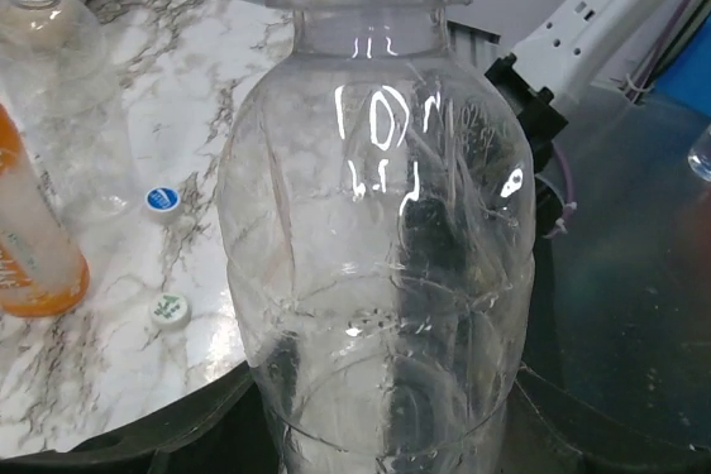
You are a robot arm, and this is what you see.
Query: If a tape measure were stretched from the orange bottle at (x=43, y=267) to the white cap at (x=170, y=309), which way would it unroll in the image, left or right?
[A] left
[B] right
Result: B
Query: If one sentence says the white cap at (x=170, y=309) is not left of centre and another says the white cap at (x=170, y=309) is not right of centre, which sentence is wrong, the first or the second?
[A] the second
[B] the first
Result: B
